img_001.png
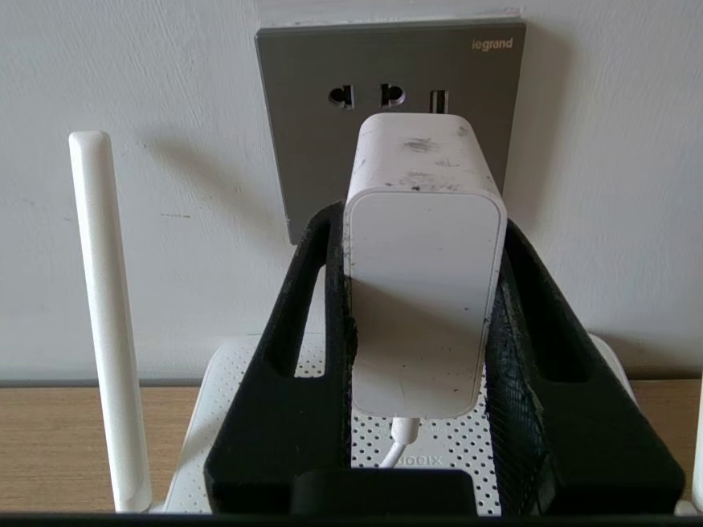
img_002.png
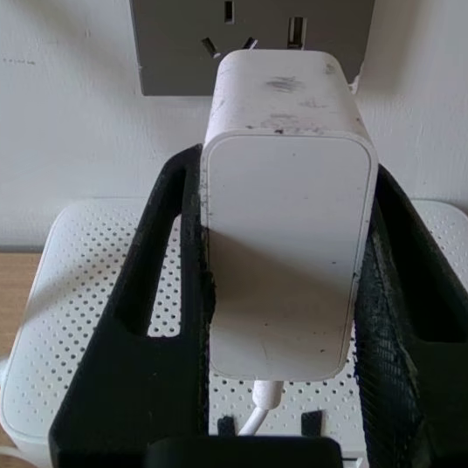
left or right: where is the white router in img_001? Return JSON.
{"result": "right"}
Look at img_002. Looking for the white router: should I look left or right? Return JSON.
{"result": "left"}
